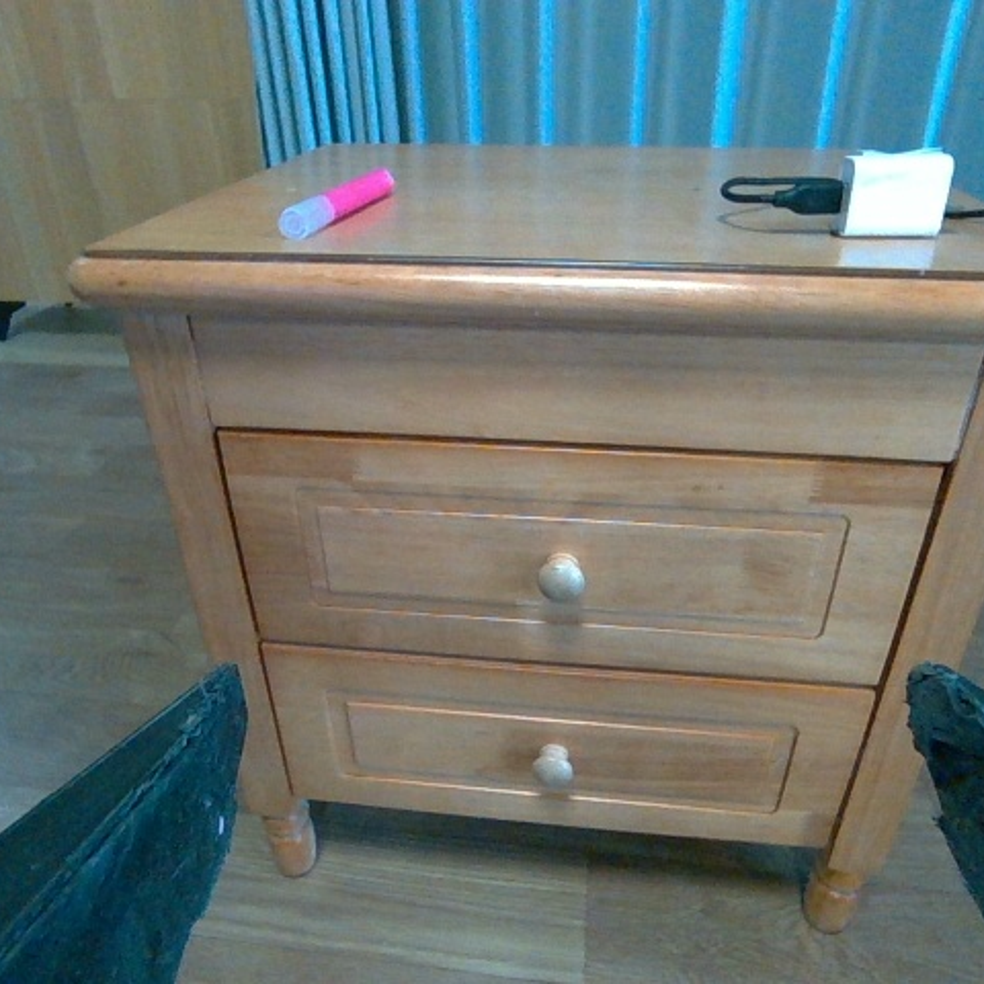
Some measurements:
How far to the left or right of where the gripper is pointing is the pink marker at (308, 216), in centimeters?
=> 10.7 centimeters left
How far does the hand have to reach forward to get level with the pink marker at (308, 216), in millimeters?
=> approximately 355 millimeters
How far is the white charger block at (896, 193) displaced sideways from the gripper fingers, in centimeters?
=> 18.6 centimeters right
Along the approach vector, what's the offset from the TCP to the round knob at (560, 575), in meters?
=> approximately 0.283 meters
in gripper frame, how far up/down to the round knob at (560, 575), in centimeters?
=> 18.3 centimeters down
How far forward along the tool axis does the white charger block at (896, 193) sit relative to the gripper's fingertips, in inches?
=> approximately 13.6 inches
